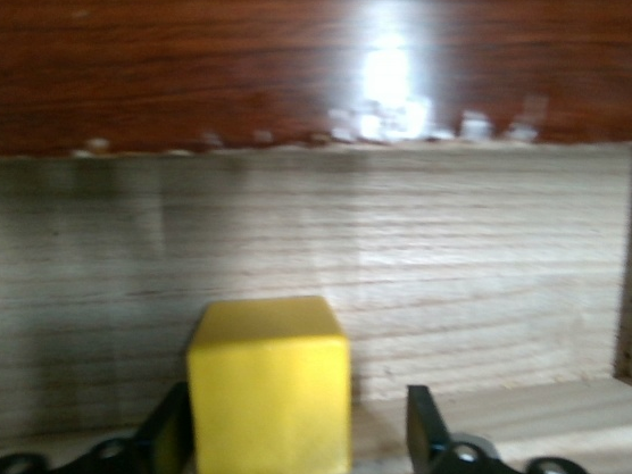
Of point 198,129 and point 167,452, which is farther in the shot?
point 167,452

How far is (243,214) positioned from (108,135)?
9.6 cm

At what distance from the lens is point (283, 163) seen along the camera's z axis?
180mm

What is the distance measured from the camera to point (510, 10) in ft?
0.302

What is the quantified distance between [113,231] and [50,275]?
29mm

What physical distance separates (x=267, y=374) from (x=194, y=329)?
0.059 meters

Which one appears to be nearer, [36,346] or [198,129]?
[198,129]

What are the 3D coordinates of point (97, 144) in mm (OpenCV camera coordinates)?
(-42, -18, 86)

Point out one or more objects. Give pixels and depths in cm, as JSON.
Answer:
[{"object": "block", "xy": [269, 390], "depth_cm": 13.6}]

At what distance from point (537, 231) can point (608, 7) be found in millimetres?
122

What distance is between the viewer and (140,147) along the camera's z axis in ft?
0.284

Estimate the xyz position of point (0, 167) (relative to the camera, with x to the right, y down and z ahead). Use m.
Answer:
(-0.116, -0.026, 0.166)

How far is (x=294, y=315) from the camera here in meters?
0.162

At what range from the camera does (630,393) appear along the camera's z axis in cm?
20.1

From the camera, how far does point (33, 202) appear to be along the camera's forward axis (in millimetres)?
169

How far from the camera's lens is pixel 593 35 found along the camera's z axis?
9.5 cm

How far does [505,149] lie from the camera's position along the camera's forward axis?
193 mm

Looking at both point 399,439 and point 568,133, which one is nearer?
point 568,133
